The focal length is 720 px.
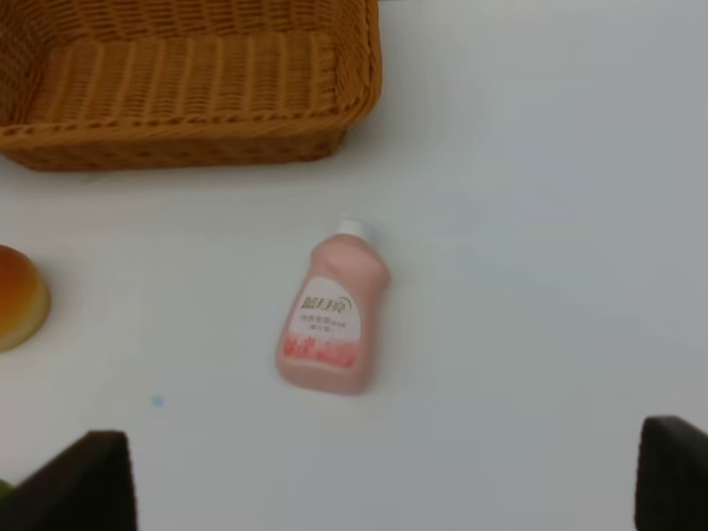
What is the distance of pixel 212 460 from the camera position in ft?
1.309

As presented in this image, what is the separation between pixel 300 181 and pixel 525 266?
0.167 meters

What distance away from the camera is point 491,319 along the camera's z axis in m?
0.439

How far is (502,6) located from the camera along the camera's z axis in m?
0.616

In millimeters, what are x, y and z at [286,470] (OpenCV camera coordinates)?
(-37, 111, 393)

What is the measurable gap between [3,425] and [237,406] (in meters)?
0.134

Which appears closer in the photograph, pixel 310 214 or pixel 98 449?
pixel 98 449

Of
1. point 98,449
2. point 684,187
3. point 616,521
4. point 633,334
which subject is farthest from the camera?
point 684,187

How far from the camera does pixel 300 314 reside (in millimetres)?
411

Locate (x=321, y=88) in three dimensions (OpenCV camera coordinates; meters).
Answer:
(-0.025, -0.135, 0.559)

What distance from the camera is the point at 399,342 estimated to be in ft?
1.423

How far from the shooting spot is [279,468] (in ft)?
1.292

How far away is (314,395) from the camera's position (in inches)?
16.44

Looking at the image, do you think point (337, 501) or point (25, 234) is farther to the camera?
point (25, 234)

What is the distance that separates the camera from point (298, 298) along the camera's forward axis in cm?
42.2

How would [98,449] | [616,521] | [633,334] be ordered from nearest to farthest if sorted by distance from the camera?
[98,449] < [616,521] < [633,334]

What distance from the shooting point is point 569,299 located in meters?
0.443

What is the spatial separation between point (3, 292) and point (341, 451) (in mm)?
216

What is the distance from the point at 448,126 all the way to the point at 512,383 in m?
0.211

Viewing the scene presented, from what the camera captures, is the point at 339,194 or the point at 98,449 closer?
the point at 98,449

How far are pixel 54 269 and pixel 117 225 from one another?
5.0 centimetres

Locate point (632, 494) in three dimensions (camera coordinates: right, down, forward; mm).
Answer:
(143, 117, 374)

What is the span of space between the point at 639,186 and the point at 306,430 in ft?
0.905
